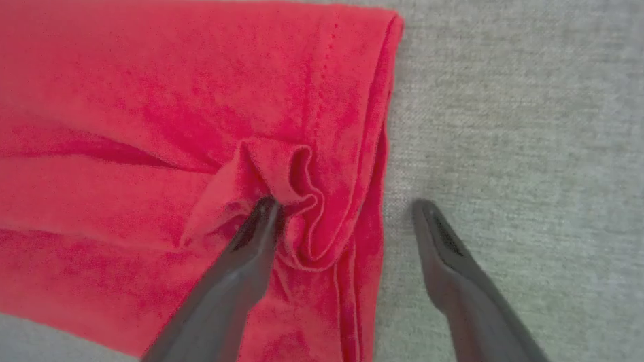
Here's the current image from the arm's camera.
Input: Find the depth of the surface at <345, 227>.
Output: 96 millimetres
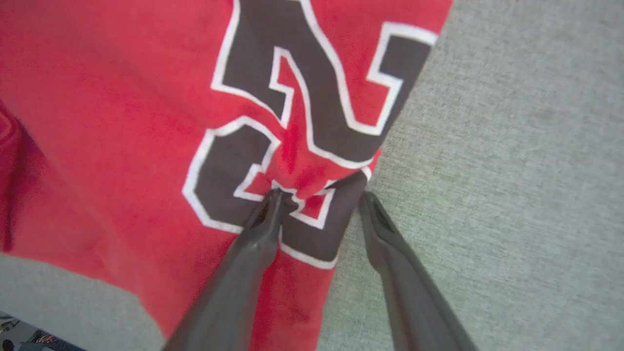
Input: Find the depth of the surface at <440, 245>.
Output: 95 millimetres
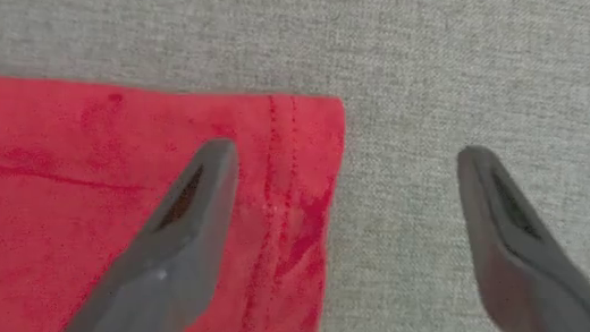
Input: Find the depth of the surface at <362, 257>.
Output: 142 millimetres
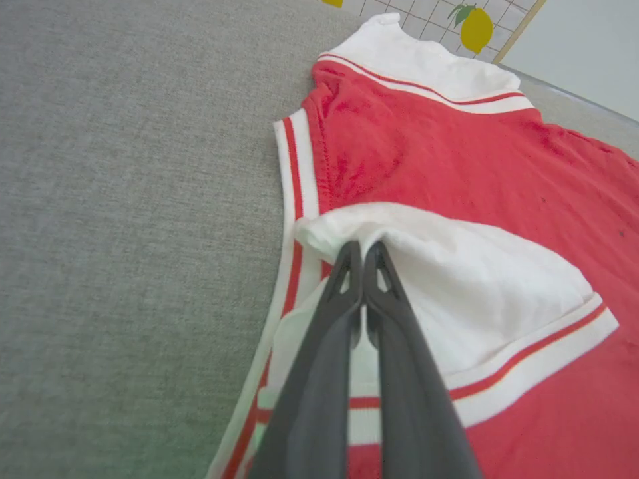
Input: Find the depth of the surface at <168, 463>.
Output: 99 millimetres
